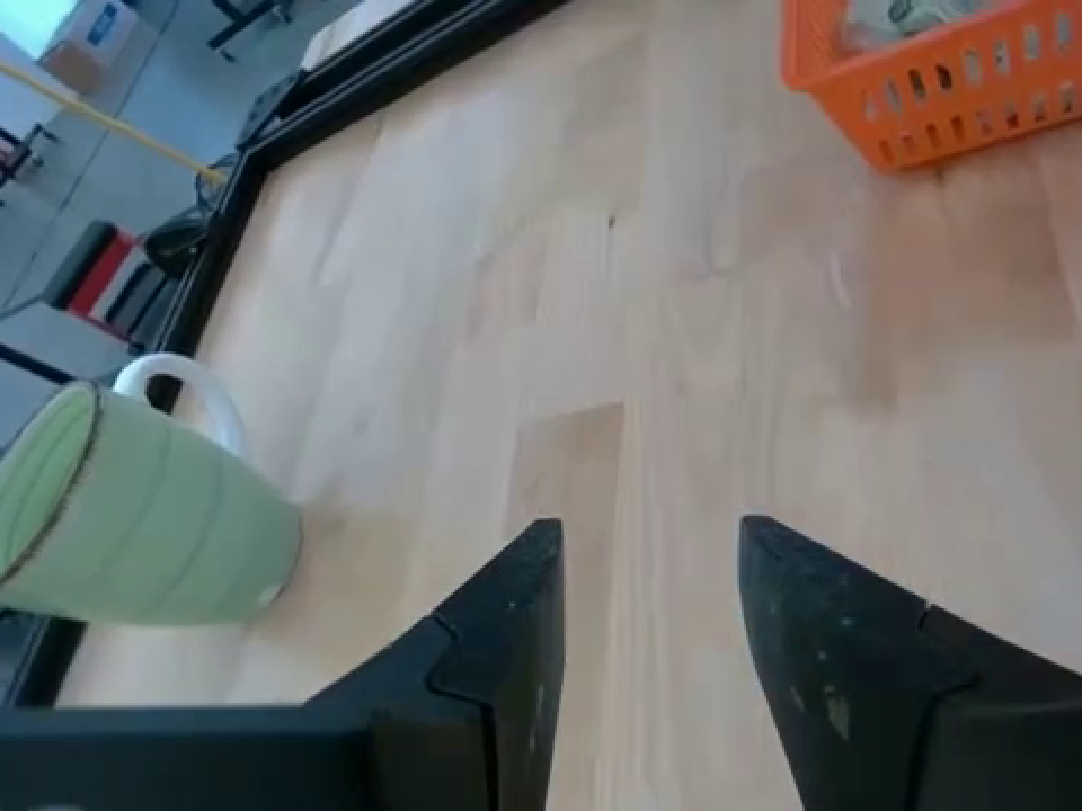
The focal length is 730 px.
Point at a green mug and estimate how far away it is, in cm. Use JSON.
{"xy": [134, 530], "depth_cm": 26.3}
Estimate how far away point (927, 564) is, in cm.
18.5
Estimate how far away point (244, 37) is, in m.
4.237
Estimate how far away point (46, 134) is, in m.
5.243
